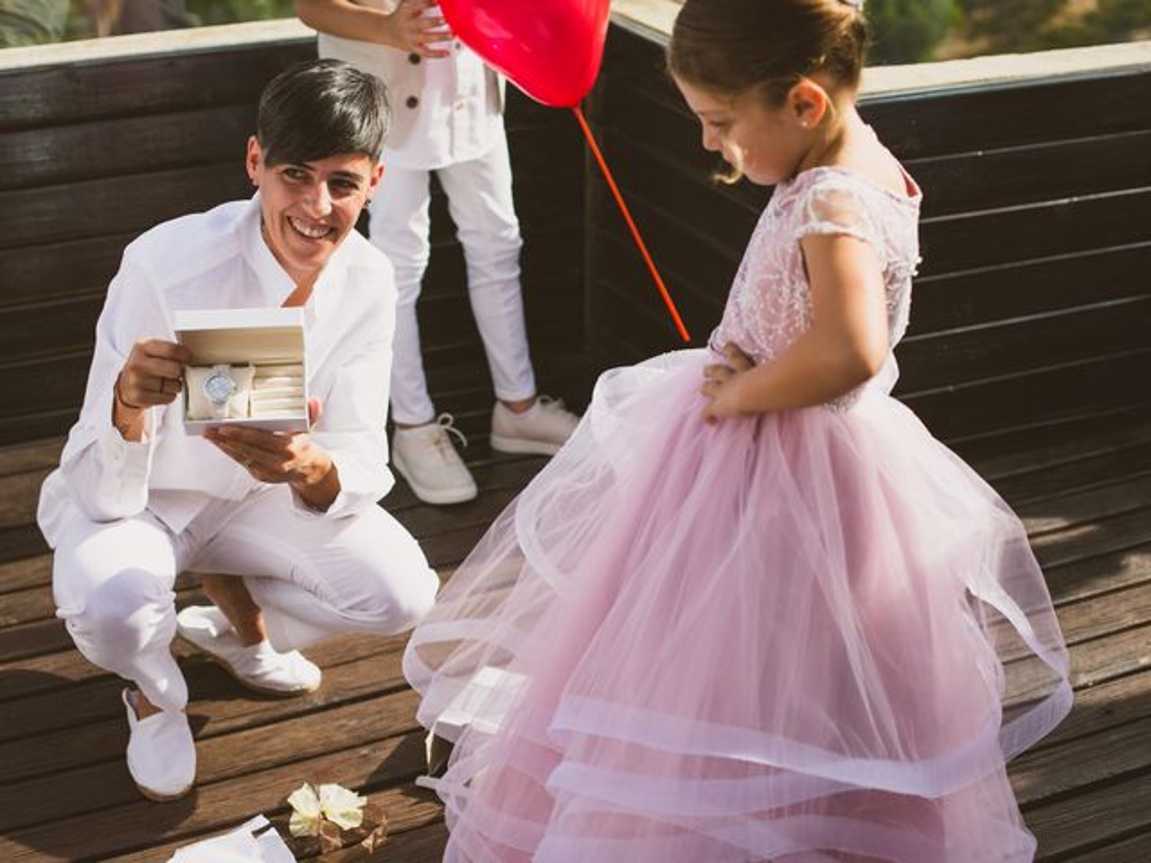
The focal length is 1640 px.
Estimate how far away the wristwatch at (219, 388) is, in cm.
221.3
